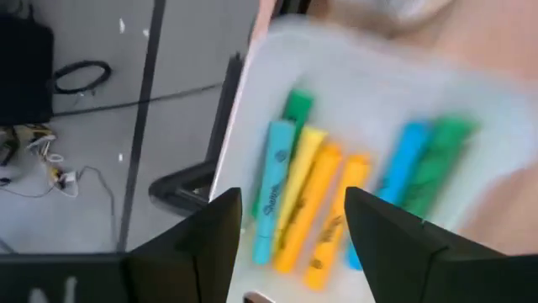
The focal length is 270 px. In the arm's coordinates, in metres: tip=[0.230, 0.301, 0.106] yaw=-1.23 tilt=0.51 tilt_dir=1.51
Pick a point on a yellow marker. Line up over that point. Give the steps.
Yellow marker: at (328, 160)
Where the gripper would land: (348, 161)
Gap right in the image ≈ -0.014 m
Gap up in the image ≈ 0.000 m
Image right, in the arm's axes = (cos(yaw), sin(yaw)) = (cos(-1.23), sin(-1.23)) = (0.334, -0.942)
Image up, in the arm's axes = (-sin(yaw), cos(yaw)) = (0.942, 0.334)
Move = gap right × image right + gap up × image up = -0.014 × (0.334, -0.942) + 0.000 × (0.942, 0.334) = (-0.005, 0.013) m
New position = tip + move = (0.230, 0.301) + (-0.005, 0.013) = (0.225, 0.314) m
Distance to move = √((-0.005)² + 0.013²) = 0.014 m
Already lined up (within 0.02 m)? 0.014 < 0.02, so yes
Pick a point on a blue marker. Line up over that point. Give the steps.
Blue marker: at (281, 127)
Where the gripper would land: (348, 161)
Gap right in the image ≈ -0.041 m
Gap up in the image ≈ 0.024 m
Image right, in the arm's axes = (cos(yaw), sin(yaw)) = (cos(-1.23), sin(-1.23)) = (0.334, -0.942)
Image up, in the arm's axes = (-sin(yaw), cos(yaw)) = (0.942, 0.334)
Move = gap right × image right + gap up × image up = -0.041 × (0.334, -0.942) + 0.024 × (0.942, 0.334) = (0.009, 0.047) m
New position = tip + move = (0.230, 0.301) + (0.009, 0.047) = (0.239, 0.348) m
Distance to move = √(0.009² + 0.047²) = 0.048 m
Already lined up (within 0.02 m)? 0.048 ≥ 0.02, so no
